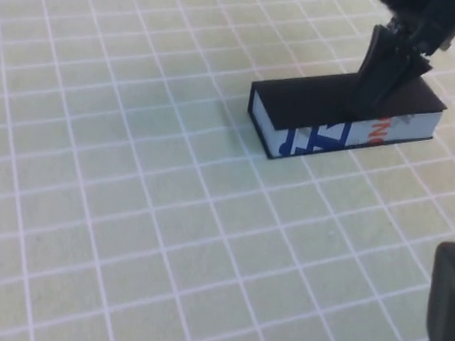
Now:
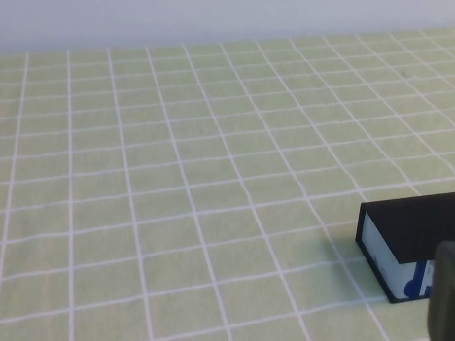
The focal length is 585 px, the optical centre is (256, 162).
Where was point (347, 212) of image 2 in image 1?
[242, 87]
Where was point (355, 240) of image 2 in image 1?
[247, 111]
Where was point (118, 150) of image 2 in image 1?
[42, 20]
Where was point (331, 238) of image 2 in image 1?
[228, 108]
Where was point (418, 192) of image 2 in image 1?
[303, 72]
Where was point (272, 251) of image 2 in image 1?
[180, 117]
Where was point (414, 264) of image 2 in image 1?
[286, 131]
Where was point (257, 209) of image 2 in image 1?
[168, 81]
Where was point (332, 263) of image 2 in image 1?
[227, 128]
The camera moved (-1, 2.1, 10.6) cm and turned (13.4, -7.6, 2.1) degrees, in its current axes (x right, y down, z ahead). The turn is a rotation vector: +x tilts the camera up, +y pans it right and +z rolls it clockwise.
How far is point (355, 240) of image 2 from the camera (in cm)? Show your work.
Match in image 1: (247, 111)
Lens distortion: small
With the camera's turn undone = (247, 111) rotated by (-13.4, 7.6, -2.1) degrees = (326, 248)
Disparity in x = 326 − 355 = -29 px
Pixels from centre = 326 − 256 = 70 px
Depth = (focal length × move right − pixels from centre × move ahead) ÷ disparity = (585 × (-1) − 70 × 10.6) ÷ (-29) = (-585 − 742) ÷ (-29) = -1327 ÷ (-29) = 45.8 cm
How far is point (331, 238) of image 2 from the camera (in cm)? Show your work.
Match in image 1: (228, 108)
Lens distortion: small
With the camera's turn undone = (228, 108) rotated by (-13.4, 7.6, -2.1) degrees = (307, 245)
Disparity in x = 307 − 331 = -24 px
Pixels from centre = 307 − 256 = 51 px
Depth = (focal length × move right − pixels from centre × move ahead) ÷ disparity = (585 × (-1) − 51 × 10.6) ÷ (-24) = (-585 − 540.6) ÷ (-24) = -1125.6 ÷ (-24) = 46.9 cm
